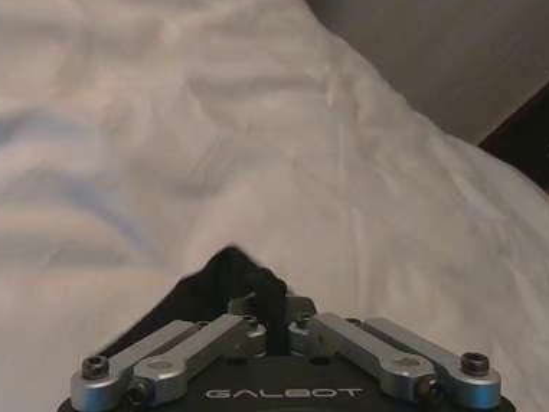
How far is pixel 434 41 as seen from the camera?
3.409m

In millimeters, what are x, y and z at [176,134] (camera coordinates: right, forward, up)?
(-61, 348, 44)

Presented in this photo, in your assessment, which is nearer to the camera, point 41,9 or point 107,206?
point 107,206

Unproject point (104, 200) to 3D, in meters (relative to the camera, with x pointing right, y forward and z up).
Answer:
(-0.082, 0.268, 0.002)

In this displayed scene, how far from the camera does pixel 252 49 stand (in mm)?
672

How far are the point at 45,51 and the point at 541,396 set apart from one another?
522mm

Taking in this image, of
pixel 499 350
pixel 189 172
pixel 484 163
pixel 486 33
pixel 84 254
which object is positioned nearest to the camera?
pixel 84 254

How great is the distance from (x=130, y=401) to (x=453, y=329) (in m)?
0.406

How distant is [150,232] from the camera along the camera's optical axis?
0.928 feet

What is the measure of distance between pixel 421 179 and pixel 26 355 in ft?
2.398

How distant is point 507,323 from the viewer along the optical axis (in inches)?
26.02

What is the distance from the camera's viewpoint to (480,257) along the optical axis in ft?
2.484

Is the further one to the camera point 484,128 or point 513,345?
point 484,128

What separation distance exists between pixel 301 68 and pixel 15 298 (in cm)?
63.5

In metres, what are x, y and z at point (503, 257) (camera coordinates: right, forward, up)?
(0.340, 0.875, -0.075)

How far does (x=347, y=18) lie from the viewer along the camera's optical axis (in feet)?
10.970

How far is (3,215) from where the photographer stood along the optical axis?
0.222 meters

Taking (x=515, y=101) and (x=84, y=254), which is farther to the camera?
(x=515, y=101)

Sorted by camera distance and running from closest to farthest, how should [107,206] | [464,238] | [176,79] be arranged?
[107,206] → [176,79] → [464,238]

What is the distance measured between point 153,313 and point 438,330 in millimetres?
295

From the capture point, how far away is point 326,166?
1.793 ft

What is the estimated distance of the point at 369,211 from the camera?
53.0cm

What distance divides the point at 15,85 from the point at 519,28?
3.607 meters
